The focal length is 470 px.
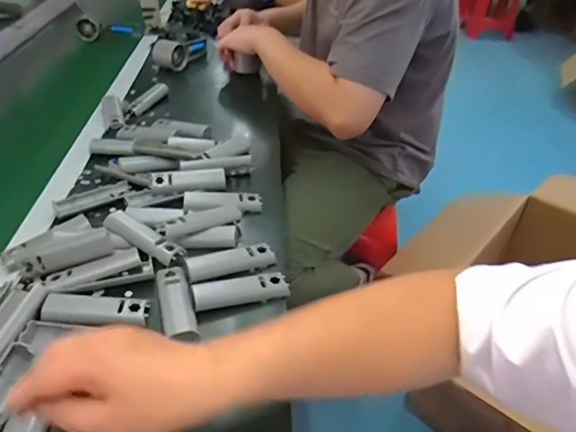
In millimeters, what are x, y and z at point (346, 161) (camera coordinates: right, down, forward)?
(122, -115, 994)

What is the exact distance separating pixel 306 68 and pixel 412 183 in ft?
1.283

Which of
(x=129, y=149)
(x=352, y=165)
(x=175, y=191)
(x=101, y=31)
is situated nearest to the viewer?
(x=175, y=191)

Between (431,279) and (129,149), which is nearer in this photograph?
(431,279)

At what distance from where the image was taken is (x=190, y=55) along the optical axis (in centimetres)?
112.7

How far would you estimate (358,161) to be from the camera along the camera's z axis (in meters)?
0.995

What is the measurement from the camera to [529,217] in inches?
44.25

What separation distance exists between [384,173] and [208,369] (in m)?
0.741

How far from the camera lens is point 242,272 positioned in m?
0.551

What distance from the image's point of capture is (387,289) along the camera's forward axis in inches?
15.14

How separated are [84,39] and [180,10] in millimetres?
327

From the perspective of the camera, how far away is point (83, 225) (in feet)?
1.865

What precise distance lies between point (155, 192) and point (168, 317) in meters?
0.239

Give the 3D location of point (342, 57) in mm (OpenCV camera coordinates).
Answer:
(92, -272, 806)

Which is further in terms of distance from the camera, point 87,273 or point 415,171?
point 415,171

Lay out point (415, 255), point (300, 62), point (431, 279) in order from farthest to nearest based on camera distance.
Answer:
1. point (415, 255)
2. point (300, 62)
3. point (431, 279)

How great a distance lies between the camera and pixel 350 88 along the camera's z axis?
78.2 cm

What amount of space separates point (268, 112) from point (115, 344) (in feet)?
2.787

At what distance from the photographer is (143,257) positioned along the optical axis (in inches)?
21.31

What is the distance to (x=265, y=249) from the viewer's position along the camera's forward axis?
22.24 inches

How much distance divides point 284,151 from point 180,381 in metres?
0.873

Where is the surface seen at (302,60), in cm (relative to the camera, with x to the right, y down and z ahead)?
(2.6, -28.2, 85.0)
